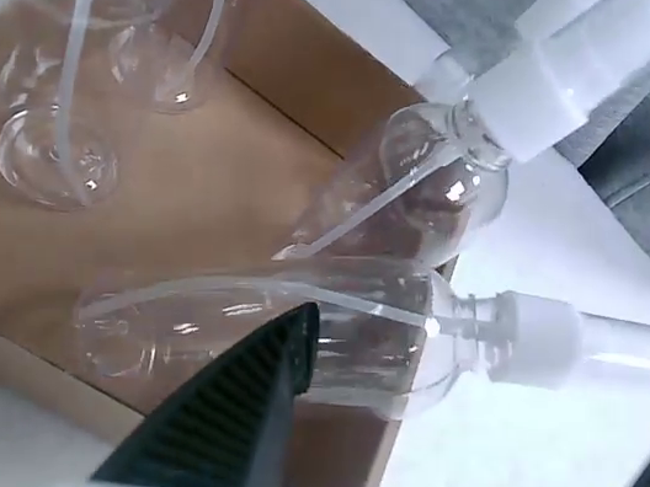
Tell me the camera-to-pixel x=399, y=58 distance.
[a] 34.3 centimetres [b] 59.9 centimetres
a
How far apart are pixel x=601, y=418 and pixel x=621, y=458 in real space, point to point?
2.0 centimetres
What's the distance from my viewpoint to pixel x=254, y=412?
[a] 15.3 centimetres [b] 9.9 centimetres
b
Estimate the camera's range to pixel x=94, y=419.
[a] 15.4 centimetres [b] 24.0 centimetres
a
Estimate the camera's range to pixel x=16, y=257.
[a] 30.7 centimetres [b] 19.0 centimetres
b
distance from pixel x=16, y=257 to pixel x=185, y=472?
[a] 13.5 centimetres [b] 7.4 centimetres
a
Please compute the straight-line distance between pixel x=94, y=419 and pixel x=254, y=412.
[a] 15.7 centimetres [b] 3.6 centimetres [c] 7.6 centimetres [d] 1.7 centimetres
c
